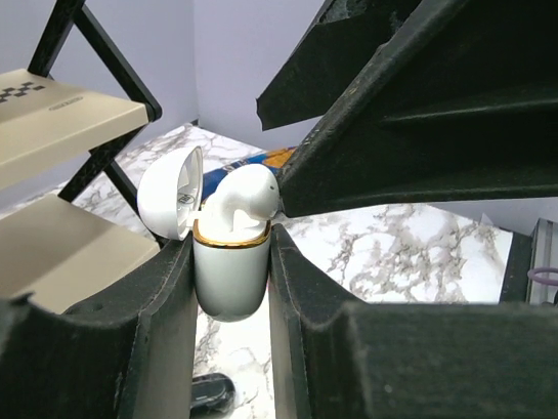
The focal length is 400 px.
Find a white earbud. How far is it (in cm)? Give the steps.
Position in the image: (251, 191)
Opposite edges: (205, 208), (277, 186)
Apparent size = sqrt((277 - 205)**2 + (208 - 186)**2) = 75 px
Physical size ~ 2.1 cm
Distance from the camera = focal length * physical size / apparent size = 400 * 2.1 / 75 = 11.2 cm
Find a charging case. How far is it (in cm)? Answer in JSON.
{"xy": [230, 259], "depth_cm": 10.5}
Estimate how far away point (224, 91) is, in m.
0.930
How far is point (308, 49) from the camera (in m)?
0.172
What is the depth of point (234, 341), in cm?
45.8
